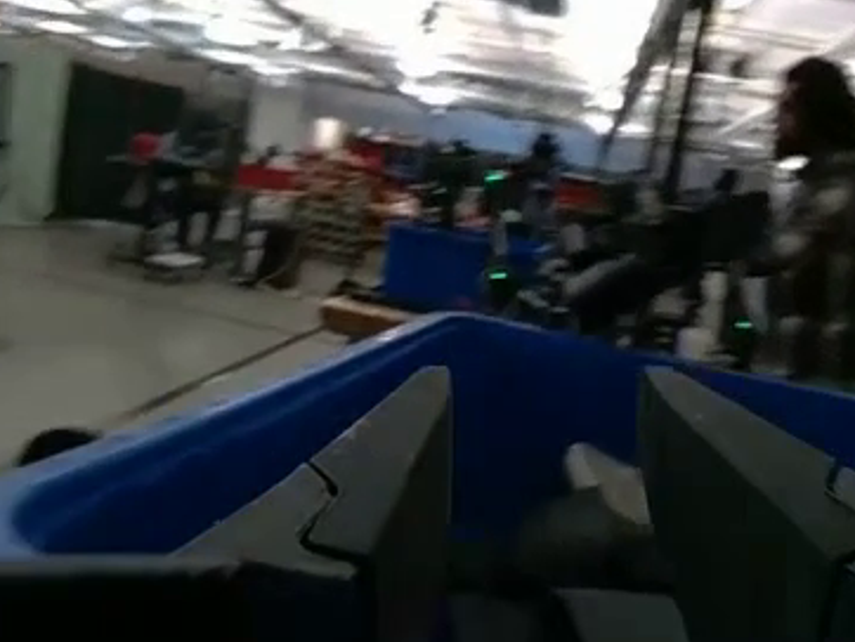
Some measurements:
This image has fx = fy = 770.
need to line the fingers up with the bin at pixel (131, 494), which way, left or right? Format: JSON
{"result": "left"}
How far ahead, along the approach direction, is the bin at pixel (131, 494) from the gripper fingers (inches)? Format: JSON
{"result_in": 6.1}
